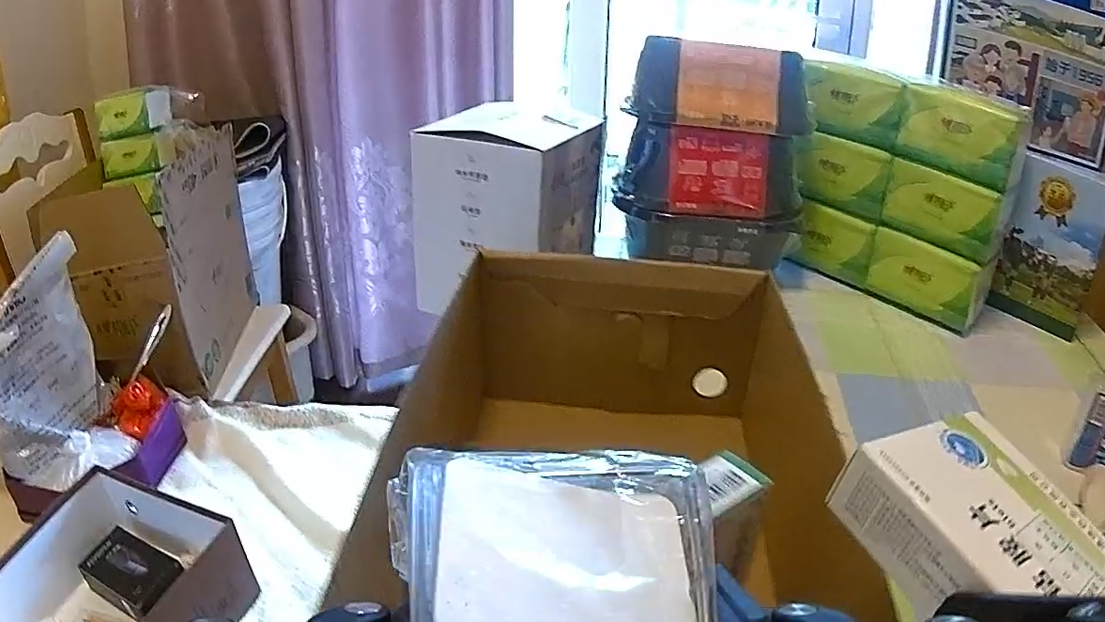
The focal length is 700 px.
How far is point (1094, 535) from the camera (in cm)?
17.9
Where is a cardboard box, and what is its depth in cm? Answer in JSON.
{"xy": [505, 177], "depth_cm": 55.7}
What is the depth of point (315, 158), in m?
1.503
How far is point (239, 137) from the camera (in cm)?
129.5
